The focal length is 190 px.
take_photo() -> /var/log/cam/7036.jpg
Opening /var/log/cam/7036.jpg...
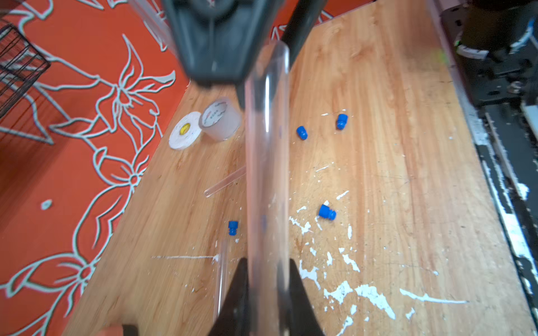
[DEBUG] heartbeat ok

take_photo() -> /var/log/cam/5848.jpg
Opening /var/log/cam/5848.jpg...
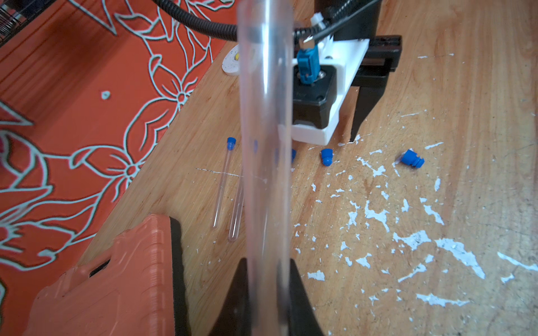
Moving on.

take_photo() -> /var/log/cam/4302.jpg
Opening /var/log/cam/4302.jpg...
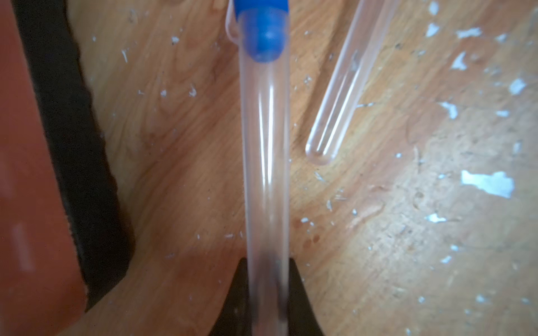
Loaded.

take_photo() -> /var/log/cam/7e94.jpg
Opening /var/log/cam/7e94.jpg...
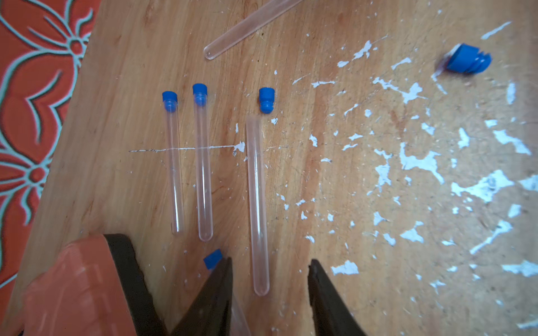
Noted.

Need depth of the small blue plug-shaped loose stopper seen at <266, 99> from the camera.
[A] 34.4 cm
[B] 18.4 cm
B
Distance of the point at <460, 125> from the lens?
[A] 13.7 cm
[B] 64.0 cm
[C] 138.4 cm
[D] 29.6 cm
A
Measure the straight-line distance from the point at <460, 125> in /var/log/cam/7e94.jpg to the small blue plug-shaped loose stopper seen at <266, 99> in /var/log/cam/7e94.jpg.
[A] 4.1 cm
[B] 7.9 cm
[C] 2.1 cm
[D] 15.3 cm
D
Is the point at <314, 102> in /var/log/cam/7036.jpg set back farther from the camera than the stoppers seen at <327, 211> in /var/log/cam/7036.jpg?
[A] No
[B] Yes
B
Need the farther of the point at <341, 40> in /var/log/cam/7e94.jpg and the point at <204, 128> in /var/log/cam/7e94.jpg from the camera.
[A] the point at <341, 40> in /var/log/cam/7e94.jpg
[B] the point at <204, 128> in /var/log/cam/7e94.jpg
B
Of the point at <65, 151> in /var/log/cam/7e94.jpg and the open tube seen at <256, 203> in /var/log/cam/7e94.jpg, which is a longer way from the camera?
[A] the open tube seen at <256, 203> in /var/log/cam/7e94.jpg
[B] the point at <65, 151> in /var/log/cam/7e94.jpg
B
